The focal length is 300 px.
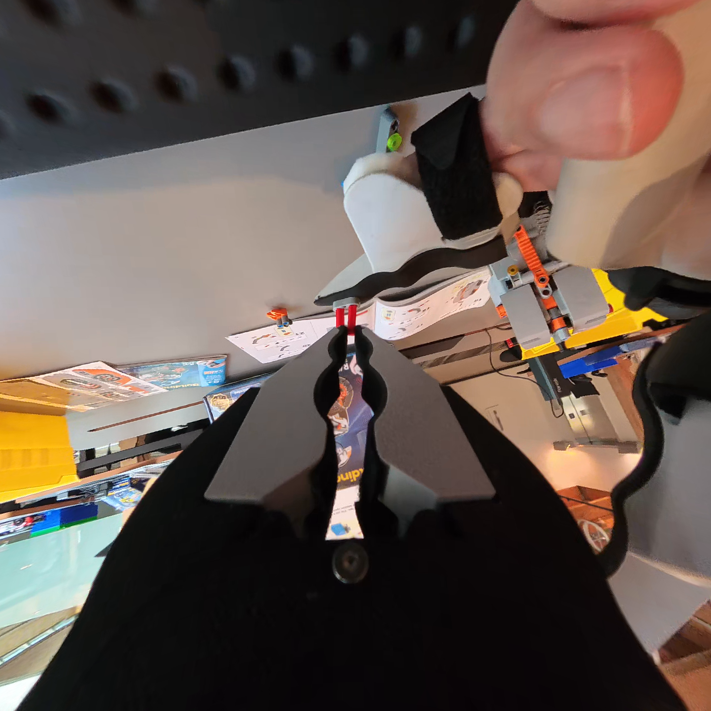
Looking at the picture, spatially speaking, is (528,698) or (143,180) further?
(143,180)

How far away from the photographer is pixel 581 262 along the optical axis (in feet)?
0.257

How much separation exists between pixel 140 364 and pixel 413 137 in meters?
0.390

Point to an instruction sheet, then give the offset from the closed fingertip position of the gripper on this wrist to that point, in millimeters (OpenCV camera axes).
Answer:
(423, 311), offset (92, -45, 242)

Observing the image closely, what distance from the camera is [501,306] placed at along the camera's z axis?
0.268 metres

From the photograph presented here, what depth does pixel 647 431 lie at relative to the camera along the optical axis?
8.2cm

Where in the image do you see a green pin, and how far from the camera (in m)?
(395, 142), 0.160 m

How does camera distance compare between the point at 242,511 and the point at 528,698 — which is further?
the point at 242,511

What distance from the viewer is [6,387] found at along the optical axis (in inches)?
12.75

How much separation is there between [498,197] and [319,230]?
0.149 m

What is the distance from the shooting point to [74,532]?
372.6 cm

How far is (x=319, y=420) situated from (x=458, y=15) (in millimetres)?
152

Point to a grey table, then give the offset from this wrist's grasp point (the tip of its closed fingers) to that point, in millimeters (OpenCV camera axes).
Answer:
[153,249], offset (-134, -58, 47)

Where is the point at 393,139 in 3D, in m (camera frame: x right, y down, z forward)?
(0.020, -0.114, 0.158)

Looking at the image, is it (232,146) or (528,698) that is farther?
(232,146)

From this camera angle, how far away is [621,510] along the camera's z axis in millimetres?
79

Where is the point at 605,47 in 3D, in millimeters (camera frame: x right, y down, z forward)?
(32, -39, 38)

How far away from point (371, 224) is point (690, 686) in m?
4.207

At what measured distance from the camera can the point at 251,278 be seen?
0.850 feet

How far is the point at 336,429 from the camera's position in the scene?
1.619 feet
